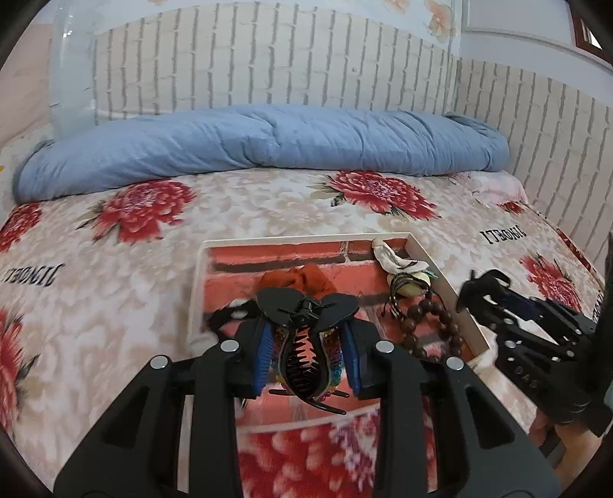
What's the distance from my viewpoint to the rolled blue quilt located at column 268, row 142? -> Approx. 567 mm.
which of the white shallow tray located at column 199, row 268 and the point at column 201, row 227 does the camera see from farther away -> The point at column 201, row 227.
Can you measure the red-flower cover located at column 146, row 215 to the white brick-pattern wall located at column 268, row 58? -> Approx. 792 mm.
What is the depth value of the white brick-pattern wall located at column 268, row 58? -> Approx. 733 mm.
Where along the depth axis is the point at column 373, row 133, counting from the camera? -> Approx. 650 mm.
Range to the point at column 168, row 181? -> Approx. 508 mm.
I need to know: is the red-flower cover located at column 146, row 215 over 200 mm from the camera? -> Yes.
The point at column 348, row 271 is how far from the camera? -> Approx. 338 mm.
